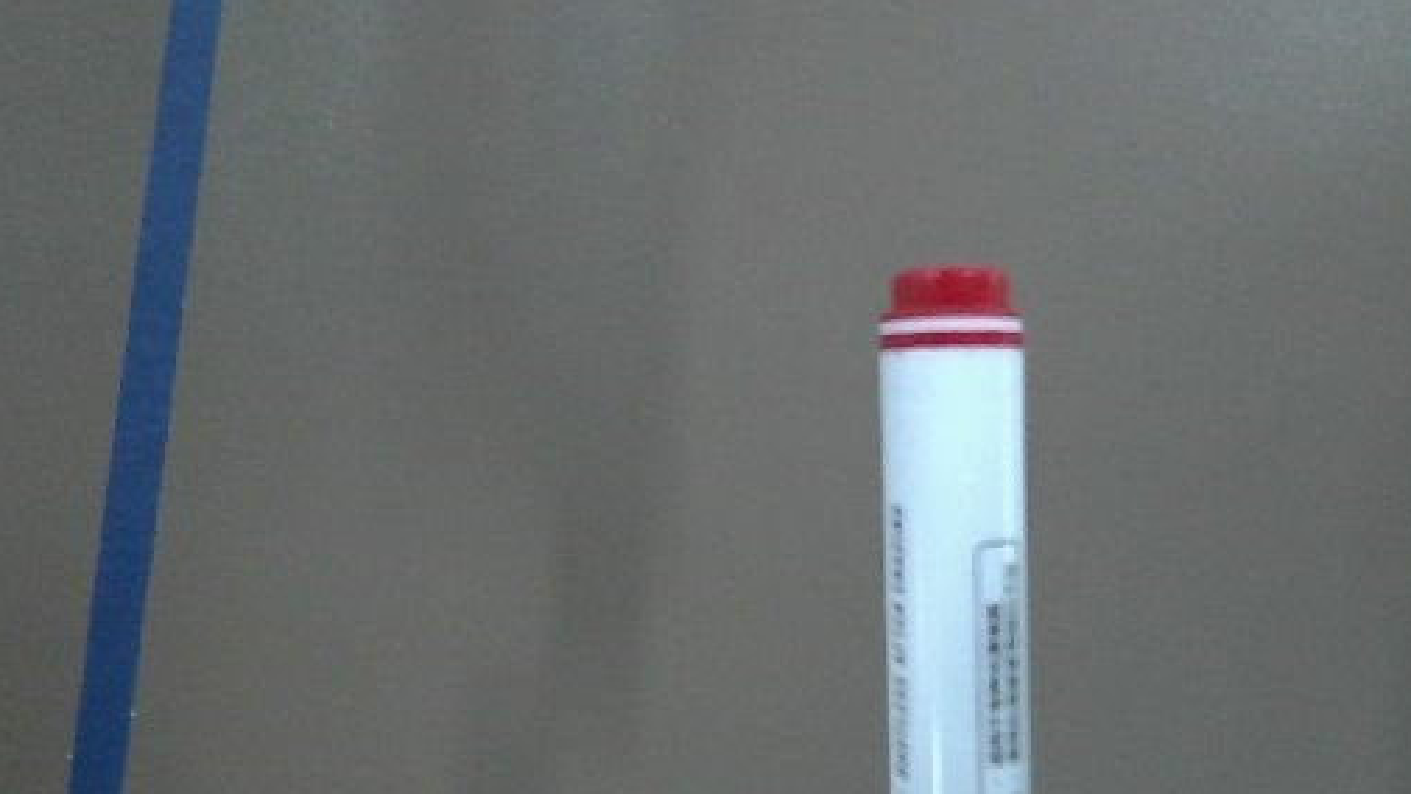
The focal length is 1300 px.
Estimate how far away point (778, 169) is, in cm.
26.1
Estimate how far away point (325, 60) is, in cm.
25.4
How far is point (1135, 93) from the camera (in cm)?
26.7
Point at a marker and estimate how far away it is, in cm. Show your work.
Position in the image: (954, 331)
Edges: (889, 691), (1026, 688)
Apparent size = sqrt((1026 - 889)^2 + (691 - 688)^2) = 137 px
Physical size: about 1.3 cm
Distance from the camera = focal length * physical size / apparent size = 1300 * 1.3 / 137 = 12.3 cm
